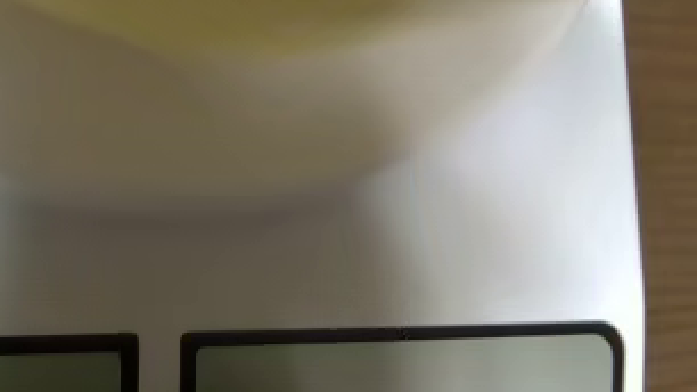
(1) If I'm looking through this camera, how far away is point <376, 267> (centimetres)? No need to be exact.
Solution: 10cm
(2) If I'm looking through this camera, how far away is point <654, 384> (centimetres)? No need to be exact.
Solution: 14cm
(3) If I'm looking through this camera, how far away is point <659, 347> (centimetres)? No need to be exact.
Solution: 15cm
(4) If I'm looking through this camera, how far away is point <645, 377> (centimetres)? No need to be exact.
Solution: 14cm
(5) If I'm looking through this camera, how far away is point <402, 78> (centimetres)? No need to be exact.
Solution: 10cm
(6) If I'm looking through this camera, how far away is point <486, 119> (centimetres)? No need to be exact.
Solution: 11cm
